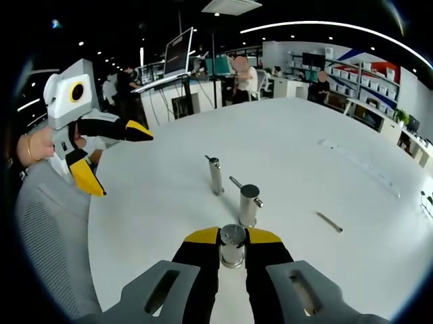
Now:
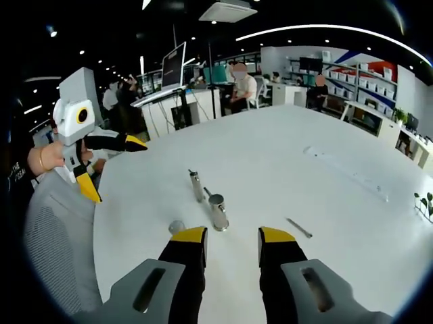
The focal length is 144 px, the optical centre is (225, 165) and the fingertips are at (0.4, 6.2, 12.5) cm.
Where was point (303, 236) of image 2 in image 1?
[333, 231]
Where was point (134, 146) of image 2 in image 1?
[135, 134]
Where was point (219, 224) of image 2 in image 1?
[246, 221]
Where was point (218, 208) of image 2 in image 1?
[254, 202]
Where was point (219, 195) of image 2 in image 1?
[253, 186]
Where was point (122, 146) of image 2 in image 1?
[121, 133]
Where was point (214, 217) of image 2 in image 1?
[240, 212]
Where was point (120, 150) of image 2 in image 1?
[119, 139]
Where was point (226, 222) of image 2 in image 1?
[254, 220]
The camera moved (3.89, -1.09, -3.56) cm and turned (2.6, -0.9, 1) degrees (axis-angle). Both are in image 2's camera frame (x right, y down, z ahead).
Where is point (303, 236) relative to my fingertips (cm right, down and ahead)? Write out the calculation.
Match in image 1: (333, 231)
Lens distortion: too large to triangulate
Depth by eye ~ 17.8 cm
Right of the camera ~ 12.2 cm
Down from the camera ~ 11.2 cm
Offset = (right, down, depth) - fingertips = (12.2, 11.2, 17.8) - (0.4, 6.2, 12.5) = (11.8, 5.0, 5.3) cm
Between the fingers? no
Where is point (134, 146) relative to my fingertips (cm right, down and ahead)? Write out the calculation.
Match in image 1: (135, 134)
Lens distortion: too large to triangulate
Depth by eye ~ 22.9 cm
Right of the camera ~ -17.0 cm
Down from the camera ~ -3.4 cm
Offset = (right, down, depth) - fingertips = (-17.0, -3.4, 22.9) - (0.4, 6.2, 12.5) = (-17.4, -9.6, 10.4) cm
Between the fingers? no
